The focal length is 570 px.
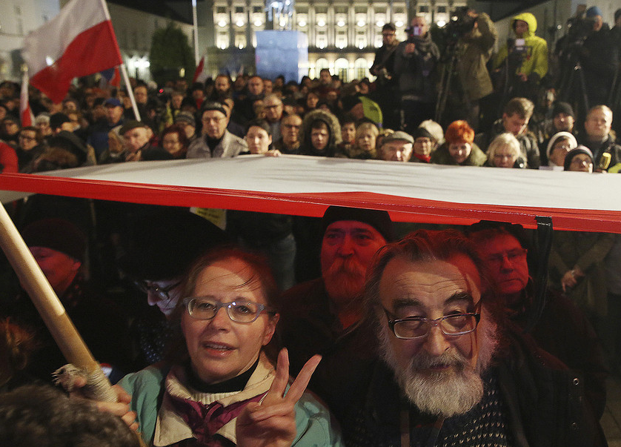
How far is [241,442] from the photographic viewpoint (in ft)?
5.17

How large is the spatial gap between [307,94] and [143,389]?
900 centimetres

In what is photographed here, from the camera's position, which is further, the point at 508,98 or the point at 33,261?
the point at 508,98

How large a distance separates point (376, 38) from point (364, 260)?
65.1 metres

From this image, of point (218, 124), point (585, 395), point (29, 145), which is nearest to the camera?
point (585, 395)

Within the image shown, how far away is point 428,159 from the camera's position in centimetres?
467

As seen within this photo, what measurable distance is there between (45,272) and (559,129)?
4.61 metres

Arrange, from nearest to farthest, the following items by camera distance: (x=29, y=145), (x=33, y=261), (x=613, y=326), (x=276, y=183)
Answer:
(x=33, y=261), (x=276, y=183), (x=613, y=326), (x=29, y=145)

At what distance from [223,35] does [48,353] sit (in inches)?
2439

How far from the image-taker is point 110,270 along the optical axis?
3.78 meters

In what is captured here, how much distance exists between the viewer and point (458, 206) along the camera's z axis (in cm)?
195

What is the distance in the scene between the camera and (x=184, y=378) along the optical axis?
175 centimetres

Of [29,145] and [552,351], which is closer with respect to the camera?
[552,351]

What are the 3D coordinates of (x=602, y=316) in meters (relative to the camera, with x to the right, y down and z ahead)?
(1.90, 0.61, 3.79)

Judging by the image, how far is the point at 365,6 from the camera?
2468 inches

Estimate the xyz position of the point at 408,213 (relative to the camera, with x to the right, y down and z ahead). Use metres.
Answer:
(0.33, -0.04, 1.96)

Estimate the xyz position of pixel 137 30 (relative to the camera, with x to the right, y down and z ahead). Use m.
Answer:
(-15.65, -17.50, 51.15)

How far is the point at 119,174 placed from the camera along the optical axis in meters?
2.71

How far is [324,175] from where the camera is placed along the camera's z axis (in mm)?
2703

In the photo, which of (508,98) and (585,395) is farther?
(508,98)

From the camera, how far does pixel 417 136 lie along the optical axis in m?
4.76

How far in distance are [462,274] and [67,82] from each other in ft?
16.9

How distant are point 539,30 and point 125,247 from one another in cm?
2582
